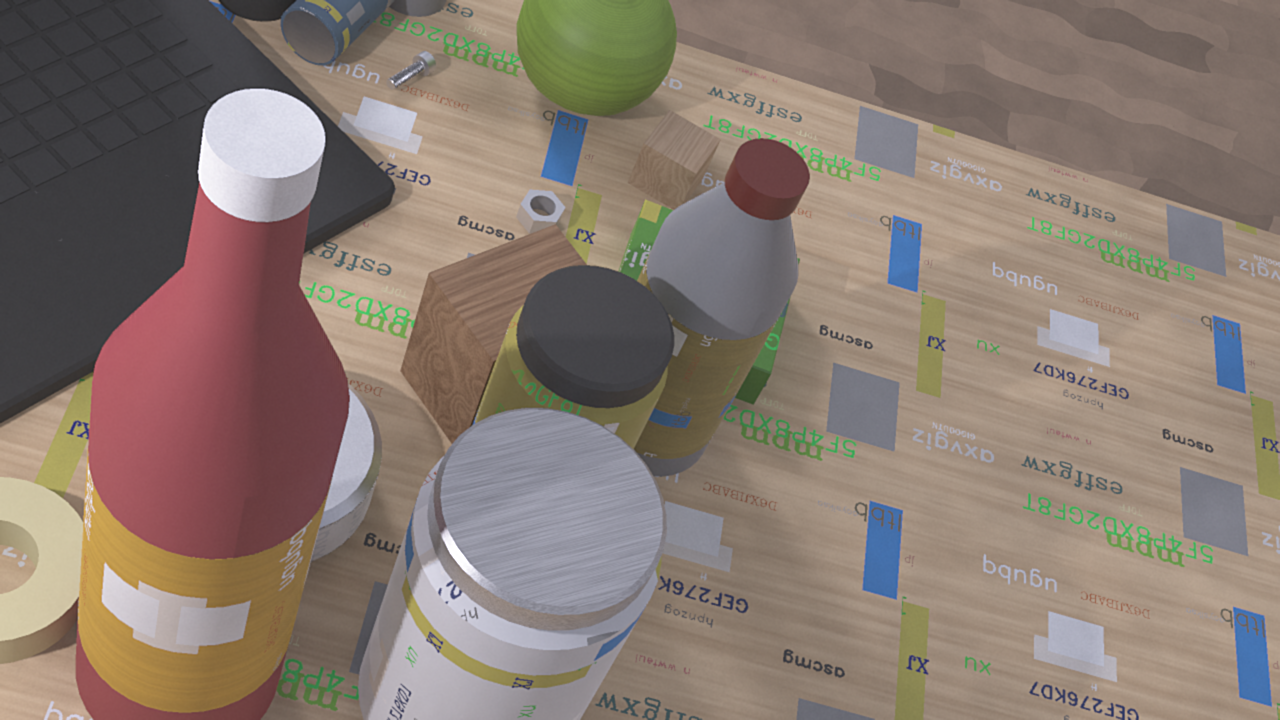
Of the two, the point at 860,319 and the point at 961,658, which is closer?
the point at 961,658

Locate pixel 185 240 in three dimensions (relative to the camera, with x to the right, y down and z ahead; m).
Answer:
(-0.200, -0.052, 0.783)

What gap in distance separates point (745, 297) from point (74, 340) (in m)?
0.279

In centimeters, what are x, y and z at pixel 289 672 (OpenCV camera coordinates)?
(-13.6, 12.1, 69.2)

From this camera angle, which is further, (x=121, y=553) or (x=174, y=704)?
(x=174, y=704)

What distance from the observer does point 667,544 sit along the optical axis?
77.4cm

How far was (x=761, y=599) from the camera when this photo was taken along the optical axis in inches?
30.35

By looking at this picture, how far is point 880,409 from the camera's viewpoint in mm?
853

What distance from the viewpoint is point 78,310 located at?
747mm

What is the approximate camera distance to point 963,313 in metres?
0.905

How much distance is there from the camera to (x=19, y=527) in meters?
0.677

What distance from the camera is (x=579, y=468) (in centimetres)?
60.2

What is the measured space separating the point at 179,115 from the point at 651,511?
351 mm

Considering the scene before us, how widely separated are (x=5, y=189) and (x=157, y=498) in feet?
1.006

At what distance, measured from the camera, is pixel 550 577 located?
57.4 centimetres

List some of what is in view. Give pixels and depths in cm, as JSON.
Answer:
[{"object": "cube", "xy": [673, 160], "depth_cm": 87.0}, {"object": "jar", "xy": [516, 574], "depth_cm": 57.1}]

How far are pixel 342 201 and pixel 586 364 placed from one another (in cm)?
21.9

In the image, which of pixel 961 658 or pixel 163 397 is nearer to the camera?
pixel 163 397
